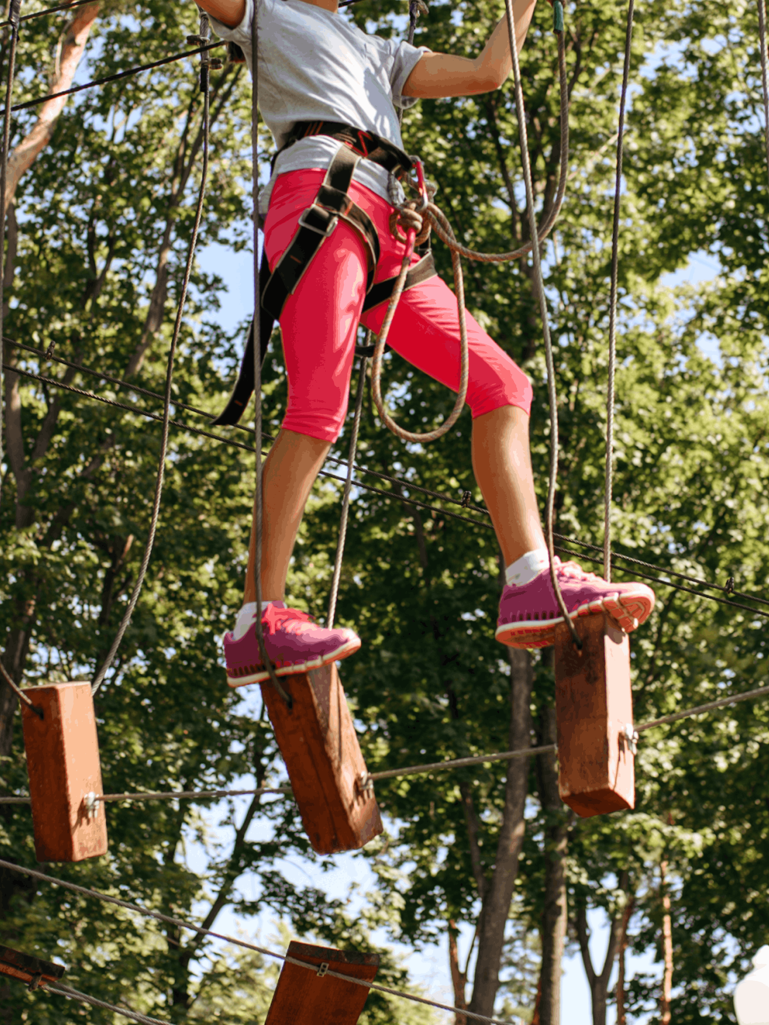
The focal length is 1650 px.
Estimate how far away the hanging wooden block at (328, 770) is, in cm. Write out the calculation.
Edge pixels: (297, 673), (350, 850)
True size ≈ 32.6 cm
Size in the image = sqrt((350 - 297)^2 + (850 - 673)^2) = 185 px
Depth = focal length * true size / size in the image = 1650 * 32.6 / 185 = 290.8 cm
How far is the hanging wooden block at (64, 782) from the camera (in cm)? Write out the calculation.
Edge pixels: (56, 683), (74, 861)
True size ≈ 34.6 cm
Size in the image = sqrt((74 - 56)^2 + (861 - 683)^2) = 179 px
Depth = focal length * true size / size in the image = 1650 * 34.6 / 179 = 318.9 cm
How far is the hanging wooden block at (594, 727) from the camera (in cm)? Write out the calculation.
Edge pixels: (590, 615), (598, 815)
True size ≈ 33.6 cm
Size in the image = sqrt((598 - 590)^2 + (815 - 615)^2) = 200 px
Depth = focal length * true size / size in the image = 1650 * 33.6 / 200 = 277.2 cm
